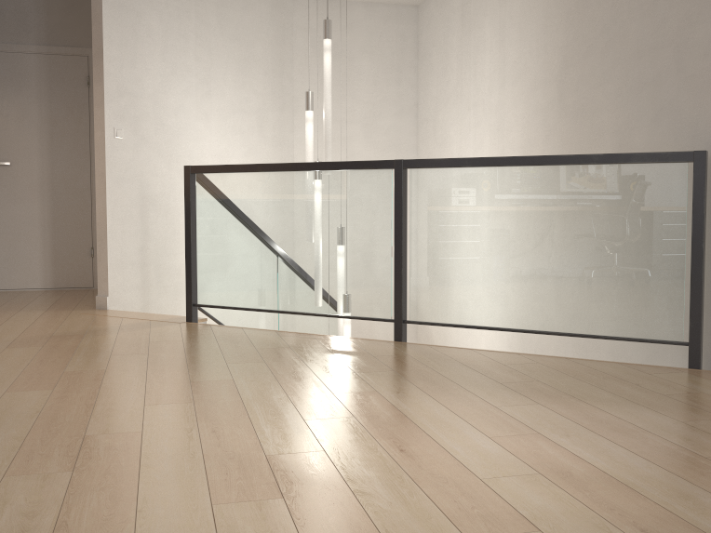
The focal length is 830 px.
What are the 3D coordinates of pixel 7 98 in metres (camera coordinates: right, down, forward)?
(-2.99, -1.45, 7.26)

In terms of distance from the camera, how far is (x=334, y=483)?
2238 millimetres

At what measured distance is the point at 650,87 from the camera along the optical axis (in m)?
4.21

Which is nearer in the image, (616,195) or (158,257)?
(616,195)

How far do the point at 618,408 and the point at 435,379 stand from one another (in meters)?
0.84

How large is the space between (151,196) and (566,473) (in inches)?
185

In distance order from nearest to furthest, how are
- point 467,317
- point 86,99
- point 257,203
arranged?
point 467,317 < point 257,203 < point 86,99

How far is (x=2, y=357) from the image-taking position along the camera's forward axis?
13.6 ft

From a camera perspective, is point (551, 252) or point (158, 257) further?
point (158, 257)

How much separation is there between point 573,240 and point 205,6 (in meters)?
4.08

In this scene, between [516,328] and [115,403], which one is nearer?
[115,403]

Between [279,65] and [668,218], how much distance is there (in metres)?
4.69

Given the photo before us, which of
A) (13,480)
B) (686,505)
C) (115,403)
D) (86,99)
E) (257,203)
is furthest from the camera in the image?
(86,99)

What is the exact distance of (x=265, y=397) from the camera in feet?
10.7

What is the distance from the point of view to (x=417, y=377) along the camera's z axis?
11.8ft

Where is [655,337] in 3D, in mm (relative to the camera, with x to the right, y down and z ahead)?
(1420, 335, 3841)

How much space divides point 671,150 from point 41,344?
345cm

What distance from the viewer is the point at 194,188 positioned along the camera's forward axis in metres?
5.32

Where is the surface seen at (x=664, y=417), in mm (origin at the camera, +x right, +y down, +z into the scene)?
(1100, 537, 2888)

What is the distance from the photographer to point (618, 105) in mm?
4510

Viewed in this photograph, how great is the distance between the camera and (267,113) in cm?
749

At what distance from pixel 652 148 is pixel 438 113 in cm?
346

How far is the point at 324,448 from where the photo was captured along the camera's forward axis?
2.56 m
